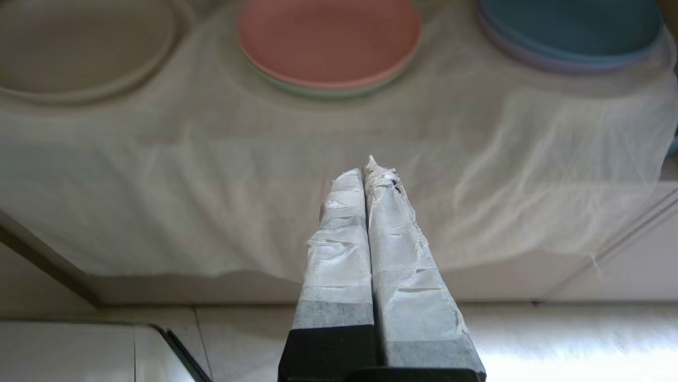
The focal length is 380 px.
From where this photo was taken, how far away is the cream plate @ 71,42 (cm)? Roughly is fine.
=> 41 cm
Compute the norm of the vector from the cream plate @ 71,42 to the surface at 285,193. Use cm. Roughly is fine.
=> 29 cm
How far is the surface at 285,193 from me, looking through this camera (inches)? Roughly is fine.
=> 16 in
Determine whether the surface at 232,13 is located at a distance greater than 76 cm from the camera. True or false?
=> false
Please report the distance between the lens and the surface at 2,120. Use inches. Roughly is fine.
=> 13 in
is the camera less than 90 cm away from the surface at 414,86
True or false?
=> true
